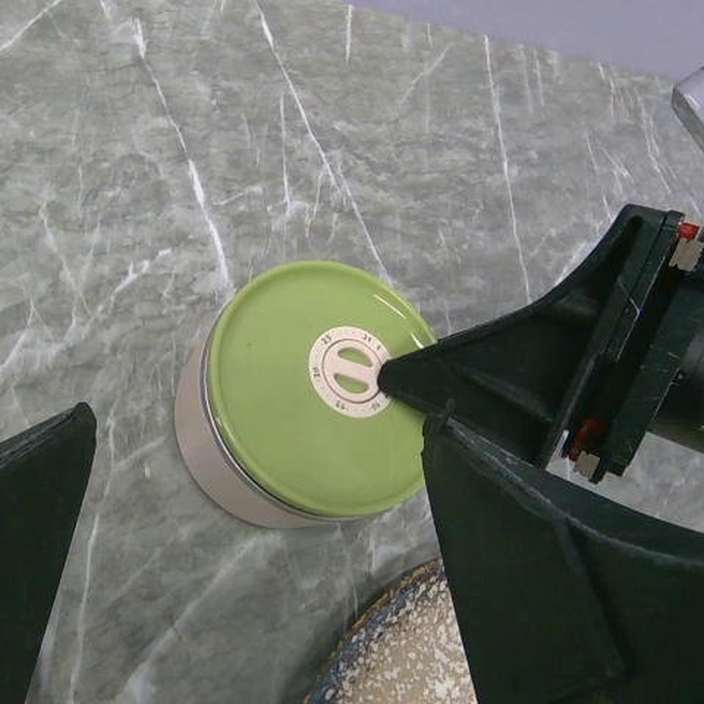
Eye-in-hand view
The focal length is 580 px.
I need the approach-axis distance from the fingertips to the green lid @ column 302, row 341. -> Moving straight along its axis, the tool tip reaches the level of the green lid @ column 302, row 341 after 8.4 centimetres.
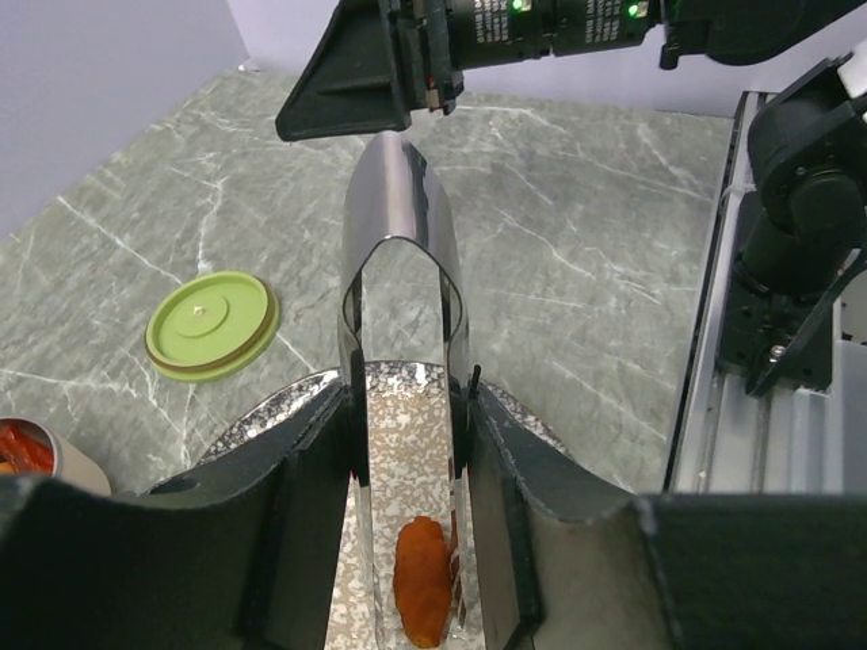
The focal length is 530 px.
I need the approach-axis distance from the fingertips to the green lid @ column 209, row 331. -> Moving straight along its axis, the tool tip reaches the level of the green lid @ column 209, row 331 after 19.5 centimetres.
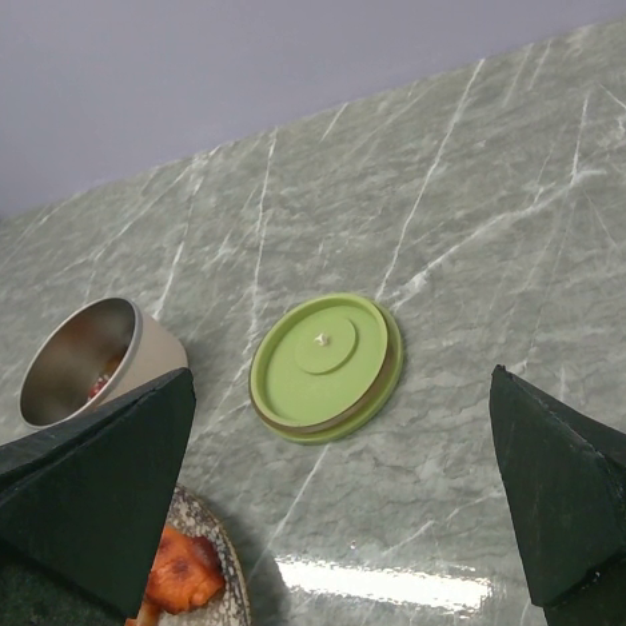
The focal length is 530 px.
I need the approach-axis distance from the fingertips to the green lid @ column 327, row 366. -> Moving straight along its axis, the tool tip reaches the level of the green lid @ column 327, row 366 after 11.9 centimetres.
